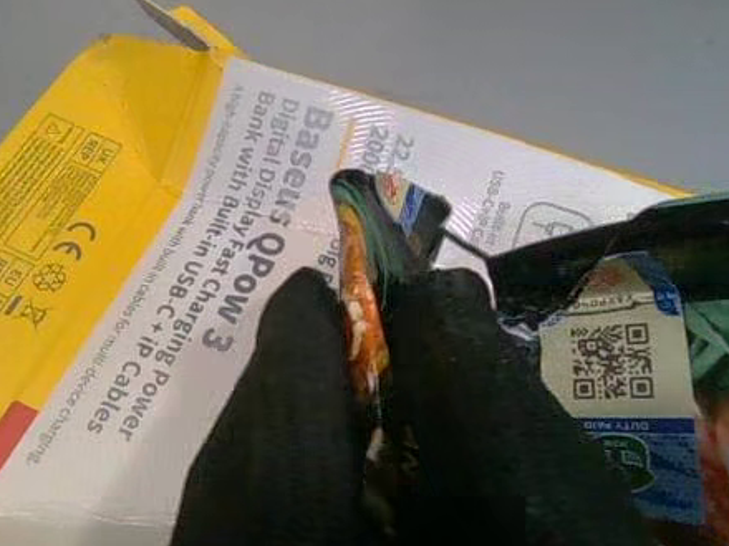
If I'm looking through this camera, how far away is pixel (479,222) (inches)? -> 5 in.
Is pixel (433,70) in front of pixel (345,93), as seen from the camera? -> Nope.
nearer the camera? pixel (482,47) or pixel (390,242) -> Pixel (390,242).
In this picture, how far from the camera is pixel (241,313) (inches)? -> 5 in.
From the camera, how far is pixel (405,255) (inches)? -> 4 in.
